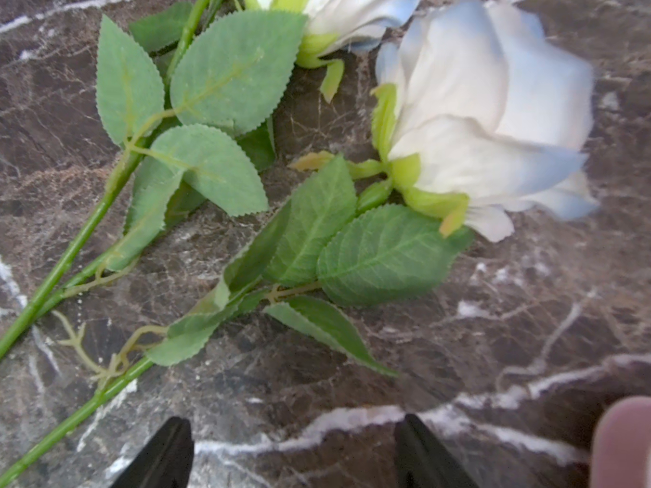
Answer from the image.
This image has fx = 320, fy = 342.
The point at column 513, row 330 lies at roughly 5.4 inches from the camera.
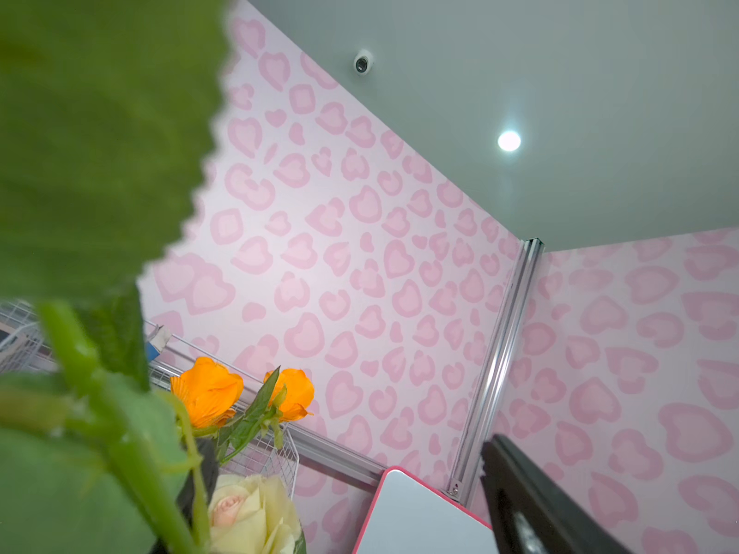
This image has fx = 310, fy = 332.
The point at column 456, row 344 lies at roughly 27.0 inches from the camera.
